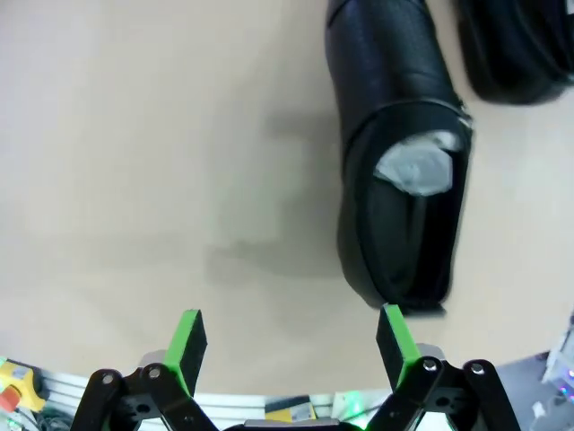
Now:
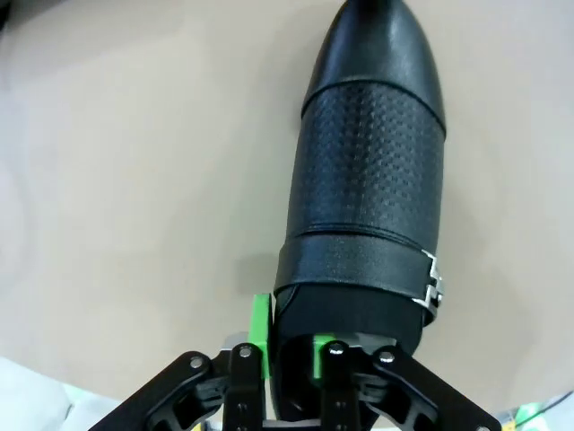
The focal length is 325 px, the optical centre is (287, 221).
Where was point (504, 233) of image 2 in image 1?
[154, 200]
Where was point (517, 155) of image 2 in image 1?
[162, 126]
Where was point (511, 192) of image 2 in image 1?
[156, 161]
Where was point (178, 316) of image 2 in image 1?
out of view
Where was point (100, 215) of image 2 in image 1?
out of view
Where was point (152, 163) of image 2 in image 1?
out of view
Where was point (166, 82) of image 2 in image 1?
out of view
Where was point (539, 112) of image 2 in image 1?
[191, 82]
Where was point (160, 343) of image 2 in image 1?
out of view
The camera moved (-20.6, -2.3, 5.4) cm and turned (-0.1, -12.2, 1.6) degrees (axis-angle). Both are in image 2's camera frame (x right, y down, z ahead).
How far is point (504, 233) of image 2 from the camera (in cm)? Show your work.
In image 1: (154, 200)
Lens distortion: too large to triangulate
Depth by eye: about 19.7 cm
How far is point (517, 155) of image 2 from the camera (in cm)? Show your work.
In image 1: (162, 126)
Lens distortion: too large to triangulate
Depth by eye: about 18.3 cm
